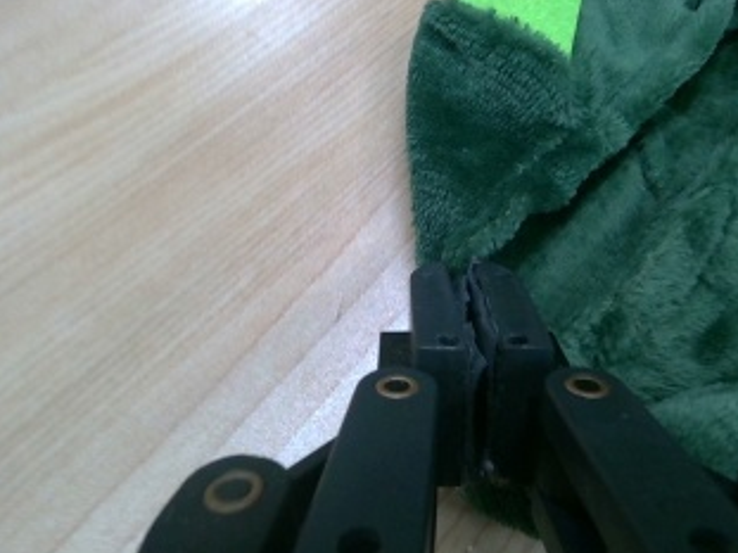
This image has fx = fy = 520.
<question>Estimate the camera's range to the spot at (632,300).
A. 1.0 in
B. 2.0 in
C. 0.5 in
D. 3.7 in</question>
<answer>D.</answer>
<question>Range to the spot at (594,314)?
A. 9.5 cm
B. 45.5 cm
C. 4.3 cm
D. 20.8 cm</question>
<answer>A.</answer>
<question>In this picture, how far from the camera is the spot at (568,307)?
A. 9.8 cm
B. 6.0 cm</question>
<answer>A.</answer>
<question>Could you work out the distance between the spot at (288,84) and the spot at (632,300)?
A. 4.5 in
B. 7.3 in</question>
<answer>A.</answer>
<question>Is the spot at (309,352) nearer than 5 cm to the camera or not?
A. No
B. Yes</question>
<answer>A.</answer>
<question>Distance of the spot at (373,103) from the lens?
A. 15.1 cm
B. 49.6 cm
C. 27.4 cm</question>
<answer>A.</answer>
